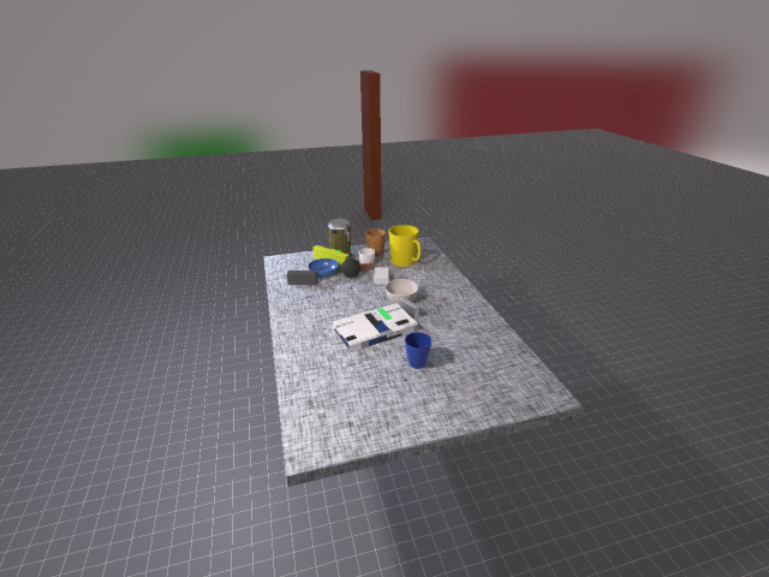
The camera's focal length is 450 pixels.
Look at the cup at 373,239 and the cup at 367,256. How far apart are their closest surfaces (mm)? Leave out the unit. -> 29
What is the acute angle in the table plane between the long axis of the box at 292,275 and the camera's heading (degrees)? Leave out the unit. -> 87
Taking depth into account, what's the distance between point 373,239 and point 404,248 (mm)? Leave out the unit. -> 121
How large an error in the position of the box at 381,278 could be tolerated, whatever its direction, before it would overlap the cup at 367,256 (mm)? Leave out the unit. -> 48
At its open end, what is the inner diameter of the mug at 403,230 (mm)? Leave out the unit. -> 83
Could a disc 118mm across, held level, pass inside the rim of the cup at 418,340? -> Nope
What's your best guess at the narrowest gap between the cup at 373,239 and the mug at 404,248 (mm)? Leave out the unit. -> 32
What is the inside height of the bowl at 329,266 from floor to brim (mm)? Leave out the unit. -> 22
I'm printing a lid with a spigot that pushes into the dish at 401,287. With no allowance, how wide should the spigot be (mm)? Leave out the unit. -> 85
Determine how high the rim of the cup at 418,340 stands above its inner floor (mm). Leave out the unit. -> 59
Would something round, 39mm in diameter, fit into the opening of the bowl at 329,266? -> Yep
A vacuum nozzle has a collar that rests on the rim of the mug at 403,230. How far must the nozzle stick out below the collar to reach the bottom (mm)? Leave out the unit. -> 101
